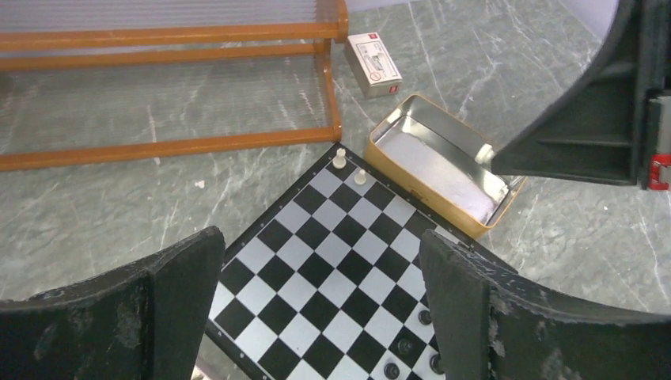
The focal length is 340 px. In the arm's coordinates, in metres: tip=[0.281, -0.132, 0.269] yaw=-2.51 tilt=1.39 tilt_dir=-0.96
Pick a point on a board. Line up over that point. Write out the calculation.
Board: pixel (320, 305)
Where the gripper would land: (306, 318)
Error right in the image: about 0.014 m
Error up in the image: about 0.014 m
Image right, in the arm's axes = (cos(yaw), sin(yaw)) = (cos(-2.51), sin(-2.51)) = (-0.807, -0.590)
Image up, in the arm's axes = (-sin(yaw), cos(yaw)) = (0.590, -0.807)
Move = error right * image right + error up * image up = 0.014 * (-0.807, -0.590) + 0.014 * (0.590, -0.807) = (-0.003, -0.020) m
Goal = tip + move = (0.281, -0.132) + (-0.003, -0.020) = (0.278, -0.152) m
Distance to move = sqrt((-0.003)^2 + (-0.020)^2) = 0.02022 m
Lined up already (within 0.02 m)? 0.02022 >= 0.02, so no
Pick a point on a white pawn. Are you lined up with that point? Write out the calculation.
White pawn: pixel (339, 161)
Where the gripper would land: (306, 318)
Error right in the image: about 0.033 m
Error up in the image: about 0.196 m
Image right, in the arm's axes = (cos(yaw), sin(yaw)) = (cos(-2.51), sin(-2.51)) = (-0.807, -0.590)
Image up, in the arm's axes = (-sin(yaw), cos(yaw)) = (0.590, -0.807)
Move = error right * image right + error up * image up = 0.033 * (-0.807, -0.590) + 0.196 * (0.590, -0.807) = (0.089, -0.178) m
Goal = tip + move = (0.281, -0.132) + (0.089, -0.178) = (0.370, -0.310) m
Distance to move = sqrt(0.089^2 + (-0.178)^2) = 0.199 m
Lined up (within 0.02 m)? 0.199 >= 0.02, so no
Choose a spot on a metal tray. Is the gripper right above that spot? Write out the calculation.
Metal tray: pixel (425, 140)
Where the gripper would land: (306, 318)
Error right in the image: about 0.163 m
Error up in the image: about 0.255 m
Image right, in the arm's axes = (cos(yaw), sin(yaw)) = (cos(-2.51), sin(-2.51)) = (-0.807, -0.590)
Image up, in the arm's axes = (-sin(yaw), cos(yaw)) = (0.590, -0.807)
Move = error right * image right + error up * image up = 0.163 * (-0.807, -0.590) + 0.255 * (0.590, -0.807) = (0.019, -0.302) m
Goal = tip + move = (0.281, -0.132) + (0.019, -0.302) = (0.300, -0.434) m
Distance to move = sqrt(0.019^2 + (-0.302)^2) = 0.303 m
Lined up (within 0.02 m)? 0.303 >= 0.02, so no
